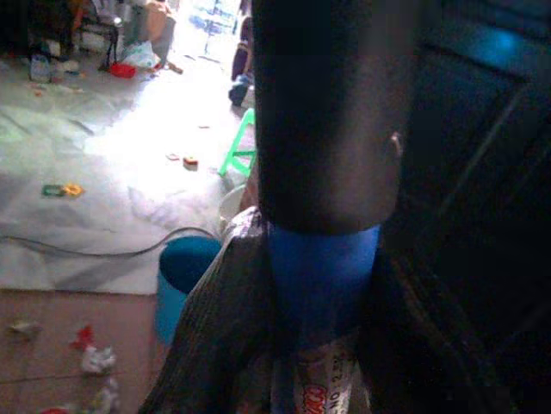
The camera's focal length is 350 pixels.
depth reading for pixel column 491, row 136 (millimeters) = 866
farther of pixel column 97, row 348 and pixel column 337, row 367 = pixel column 97, row 348
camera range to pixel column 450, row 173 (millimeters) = 923
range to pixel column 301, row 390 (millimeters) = 81
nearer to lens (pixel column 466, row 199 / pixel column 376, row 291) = pixel column 376, row 291
